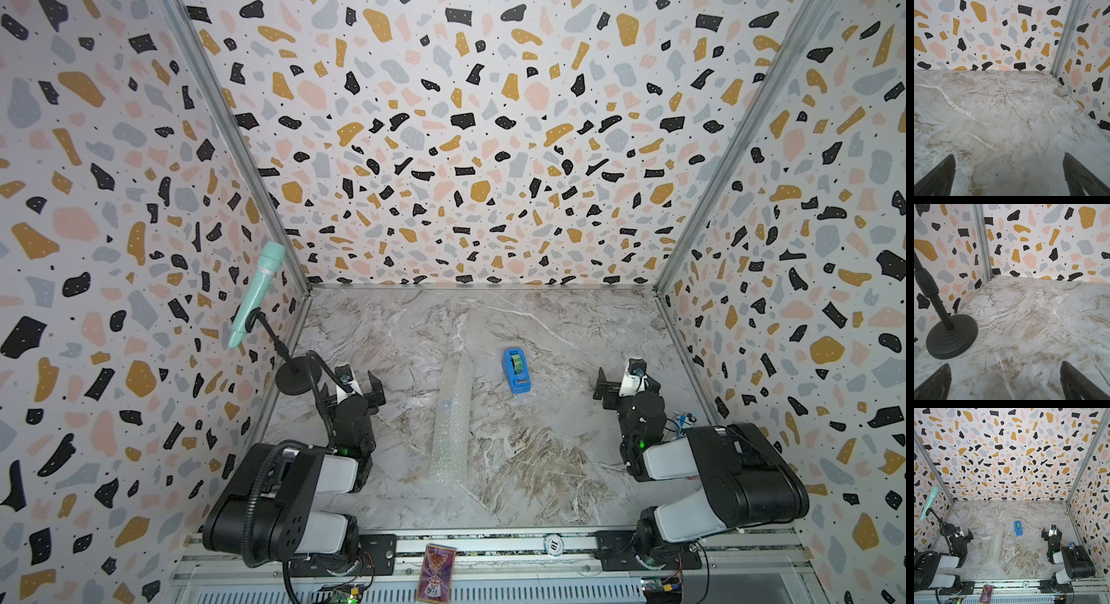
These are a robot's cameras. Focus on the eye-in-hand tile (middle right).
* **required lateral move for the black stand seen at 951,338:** Left.
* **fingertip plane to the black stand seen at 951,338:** 0.12 m.
